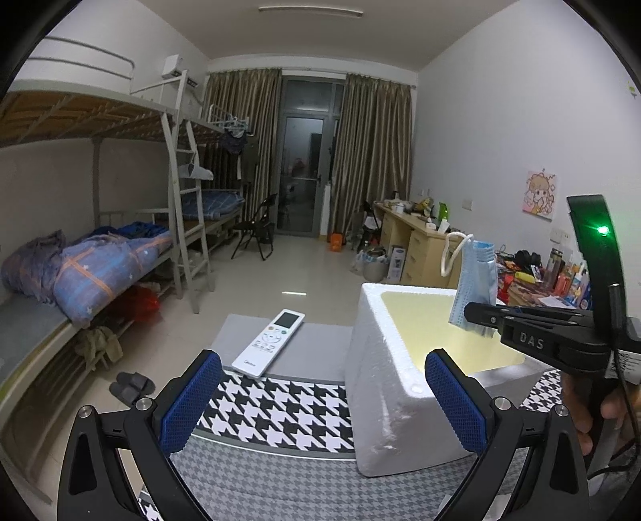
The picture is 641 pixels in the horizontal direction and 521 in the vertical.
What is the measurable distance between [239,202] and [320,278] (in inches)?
67.18

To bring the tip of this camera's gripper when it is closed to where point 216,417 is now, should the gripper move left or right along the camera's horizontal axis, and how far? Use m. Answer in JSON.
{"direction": "left", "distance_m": 0.136}

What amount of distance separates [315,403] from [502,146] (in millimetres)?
2200

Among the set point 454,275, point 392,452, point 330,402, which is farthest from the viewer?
point 454,275

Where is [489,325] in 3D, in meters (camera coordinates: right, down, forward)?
(0.140, 0.039, 0.171)

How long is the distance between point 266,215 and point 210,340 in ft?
7.192

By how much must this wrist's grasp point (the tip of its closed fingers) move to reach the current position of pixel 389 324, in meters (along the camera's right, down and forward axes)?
(0.064, 0.007, 0.094)

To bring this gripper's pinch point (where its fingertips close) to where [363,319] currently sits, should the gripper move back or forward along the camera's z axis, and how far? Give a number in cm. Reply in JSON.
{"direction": "forward", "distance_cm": 14.6}

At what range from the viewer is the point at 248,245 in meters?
3.248

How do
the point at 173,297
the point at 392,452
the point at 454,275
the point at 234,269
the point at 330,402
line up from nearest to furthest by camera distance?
the point at 392,452
the point at 330,402
the point at 454,275
the point at 173,297
the point at 234,269

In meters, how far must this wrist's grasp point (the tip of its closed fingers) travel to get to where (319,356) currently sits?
0.291

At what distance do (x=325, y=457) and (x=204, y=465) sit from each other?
0.466 feet

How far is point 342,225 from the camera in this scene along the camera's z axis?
371.4 centimetres

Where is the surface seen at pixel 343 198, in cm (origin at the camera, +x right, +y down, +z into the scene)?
(31.7, -119.5, 354.2)

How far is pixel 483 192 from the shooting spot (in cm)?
172.8

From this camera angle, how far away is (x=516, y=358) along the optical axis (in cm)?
19.8

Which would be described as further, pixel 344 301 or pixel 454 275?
pixel 344 301

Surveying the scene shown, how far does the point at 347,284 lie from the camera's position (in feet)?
8.127

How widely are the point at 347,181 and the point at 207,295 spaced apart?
2569 millimetres

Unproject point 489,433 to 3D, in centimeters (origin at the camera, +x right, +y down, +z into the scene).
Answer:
(5.4, 5.0, 5.4)

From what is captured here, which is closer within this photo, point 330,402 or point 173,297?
point 330,402

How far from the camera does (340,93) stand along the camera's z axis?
304.4 centimetres

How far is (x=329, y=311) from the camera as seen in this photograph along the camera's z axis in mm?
1987

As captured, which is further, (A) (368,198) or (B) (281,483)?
(A) (368,198)

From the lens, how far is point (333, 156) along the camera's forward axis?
3471 mm

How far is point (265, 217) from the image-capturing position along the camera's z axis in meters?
3.160

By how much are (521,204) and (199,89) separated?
4331 millimetres
